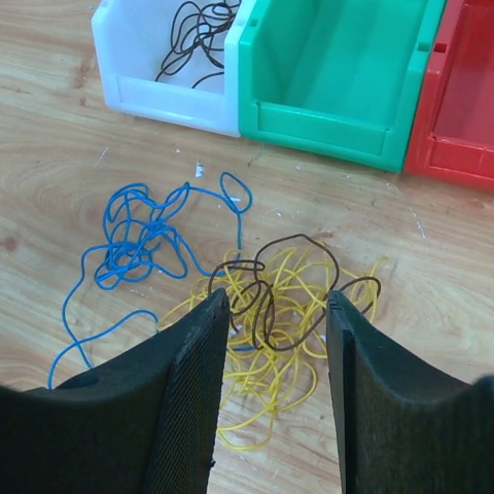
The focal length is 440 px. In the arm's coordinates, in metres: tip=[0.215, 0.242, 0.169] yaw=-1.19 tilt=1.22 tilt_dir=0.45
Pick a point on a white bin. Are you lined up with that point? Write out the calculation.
White bin: at (132, 23)
Where the gripper would land if lowered straight down: (332, 353)
Offset right in the picture ≈ -0.146 m
Offset up in the picture ≈ 0.249 m
Picture right, in the arm's axes = (cos(yaw), sin(yaw)) = (cos(-1.19), sin(-1.19)) = (0.372, -0.928)
Picture up, in the arm's axes = (-sin(yaw), cos(yaw)) = (0.928, 0.372)
Move = offset right × picture right + offset up × picture up = -0.146 × (0.372, -0.928) + 0.249 × (0.928, 0.372) = (0.177, 0.228) m
New position = tip + move = (0.215, 0.242) + (0.177, 0.228) = (0.392, 0.470) m
Length of the move = √(0.177² + 0.228²) = 0.289 m
Lined up (within 0.02 m)? 0.289 ≥ 0.02, so no
